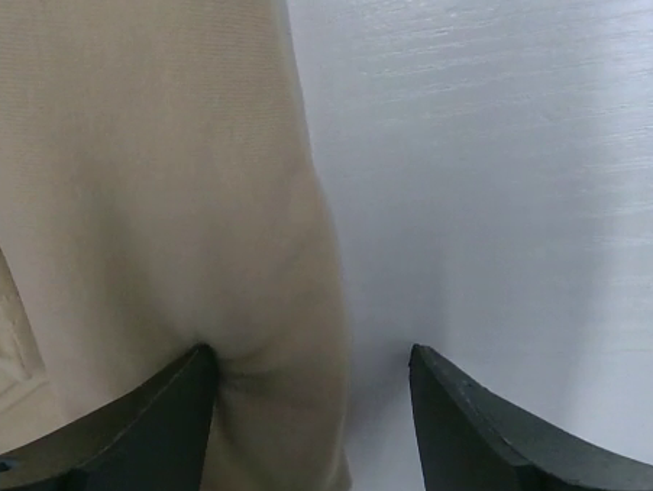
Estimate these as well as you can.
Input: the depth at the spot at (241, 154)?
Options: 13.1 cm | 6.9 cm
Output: 13.1 cm
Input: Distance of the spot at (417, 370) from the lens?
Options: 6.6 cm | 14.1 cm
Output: 14.1 cm
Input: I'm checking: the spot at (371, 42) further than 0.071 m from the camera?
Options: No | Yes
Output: Yes
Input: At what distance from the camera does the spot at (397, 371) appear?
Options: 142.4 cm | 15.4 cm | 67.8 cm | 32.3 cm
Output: 15.4 cm
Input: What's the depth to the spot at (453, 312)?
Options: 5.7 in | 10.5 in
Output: 5.7 in
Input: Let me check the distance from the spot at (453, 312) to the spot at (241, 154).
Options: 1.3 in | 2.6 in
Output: 2.6 in
